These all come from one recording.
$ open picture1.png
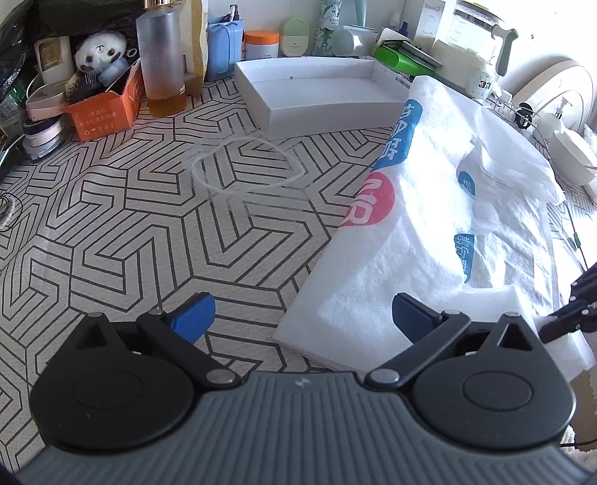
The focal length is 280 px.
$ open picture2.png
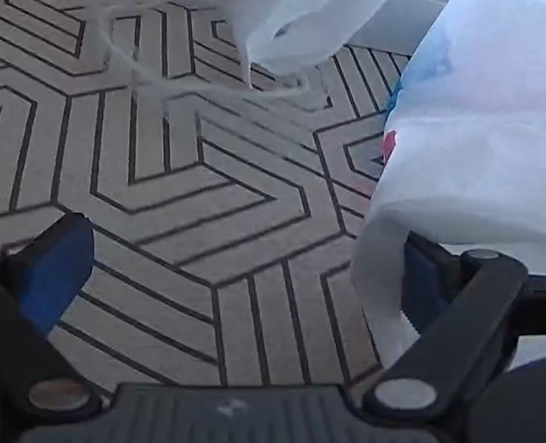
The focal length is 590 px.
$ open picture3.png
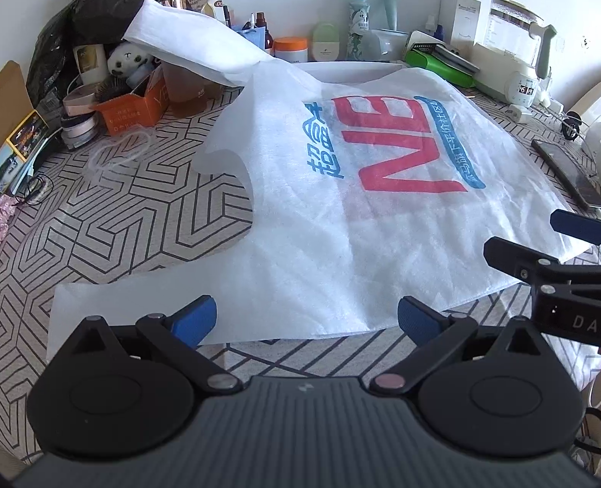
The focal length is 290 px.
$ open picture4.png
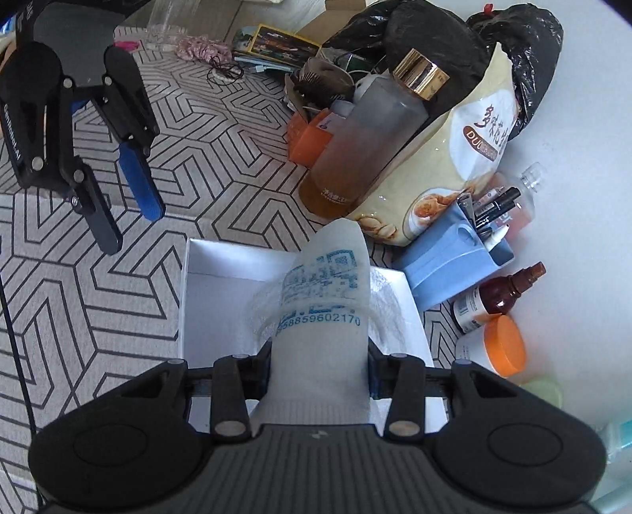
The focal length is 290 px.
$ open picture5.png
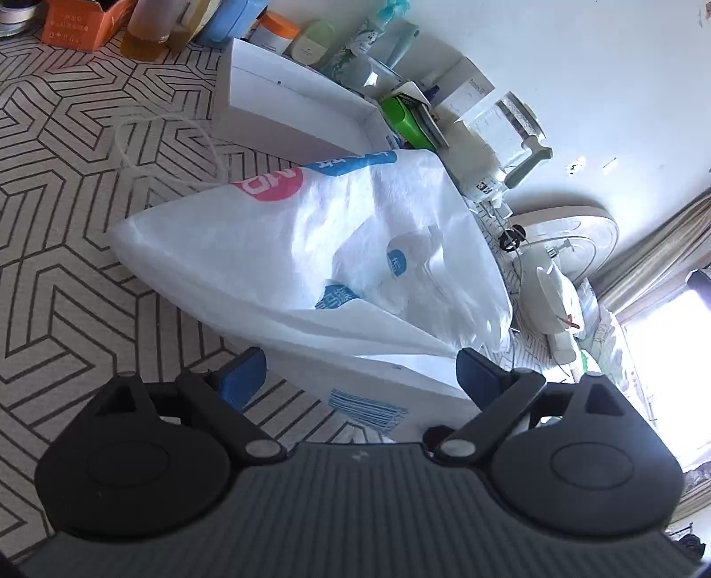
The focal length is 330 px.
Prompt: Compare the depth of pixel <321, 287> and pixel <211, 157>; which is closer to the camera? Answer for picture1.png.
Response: pixel <321, 287>

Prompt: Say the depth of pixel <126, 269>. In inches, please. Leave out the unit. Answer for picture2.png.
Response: 7.6

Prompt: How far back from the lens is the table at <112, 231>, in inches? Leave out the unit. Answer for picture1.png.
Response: 8.0

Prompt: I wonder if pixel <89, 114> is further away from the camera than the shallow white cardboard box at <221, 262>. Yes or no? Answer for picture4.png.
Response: yes

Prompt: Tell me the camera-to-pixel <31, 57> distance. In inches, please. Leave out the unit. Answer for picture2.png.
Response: 9.5

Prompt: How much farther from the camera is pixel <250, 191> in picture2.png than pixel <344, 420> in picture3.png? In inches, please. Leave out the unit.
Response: 7.4

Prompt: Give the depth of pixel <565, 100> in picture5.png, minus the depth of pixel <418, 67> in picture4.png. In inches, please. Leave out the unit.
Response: 20.3

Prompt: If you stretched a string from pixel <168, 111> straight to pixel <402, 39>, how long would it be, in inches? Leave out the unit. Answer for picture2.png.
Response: 6.6

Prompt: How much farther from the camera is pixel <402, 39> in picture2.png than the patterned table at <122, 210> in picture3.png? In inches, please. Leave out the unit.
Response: 3.5

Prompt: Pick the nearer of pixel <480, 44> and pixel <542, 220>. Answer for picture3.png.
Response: pixel <542, 220>

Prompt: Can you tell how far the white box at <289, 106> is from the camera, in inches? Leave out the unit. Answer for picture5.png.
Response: 15.6

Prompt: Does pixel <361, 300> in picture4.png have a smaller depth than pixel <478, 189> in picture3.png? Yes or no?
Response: yes

